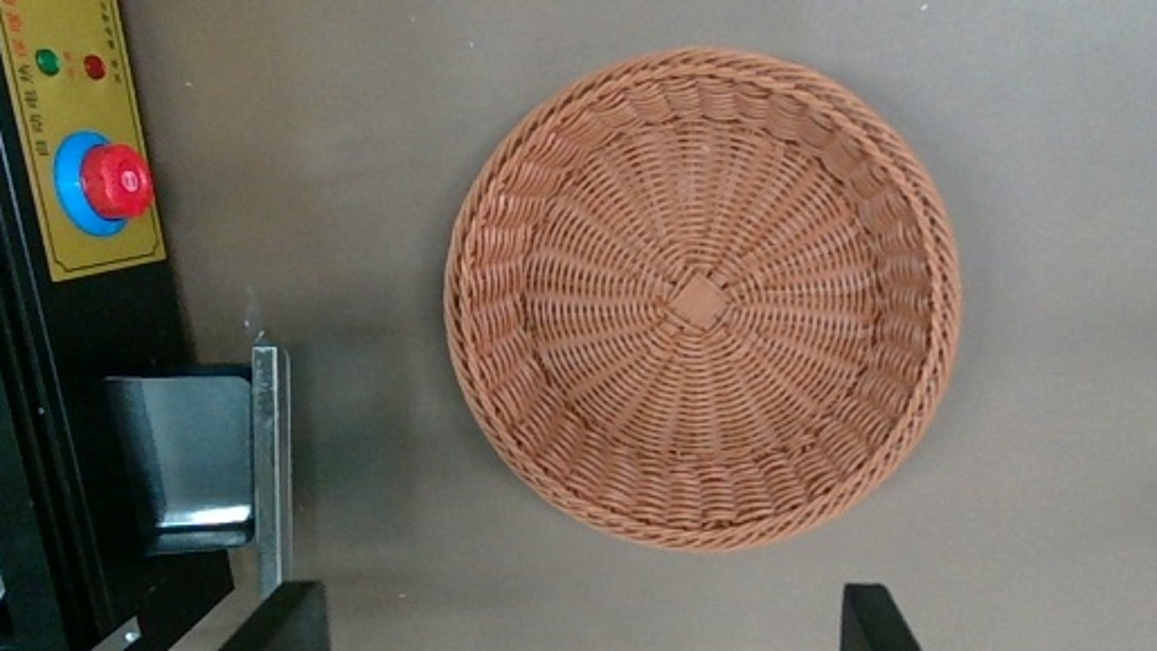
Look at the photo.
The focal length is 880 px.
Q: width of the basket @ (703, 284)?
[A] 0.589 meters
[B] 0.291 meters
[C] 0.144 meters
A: B
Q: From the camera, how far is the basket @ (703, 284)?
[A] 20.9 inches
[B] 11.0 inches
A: A
